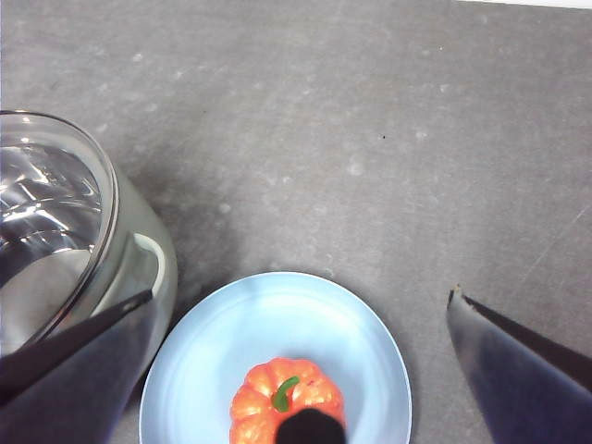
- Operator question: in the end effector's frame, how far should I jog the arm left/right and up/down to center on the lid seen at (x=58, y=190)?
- 8.6 inches left, 1.5 inches down.
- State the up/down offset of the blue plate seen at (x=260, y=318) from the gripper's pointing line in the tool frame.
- 5.5 inches down.
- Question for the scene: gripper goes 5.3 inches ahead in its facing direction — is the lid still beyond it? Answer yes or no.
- Yes.
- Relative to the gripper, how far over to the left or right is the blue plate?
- 1.5 inches left.
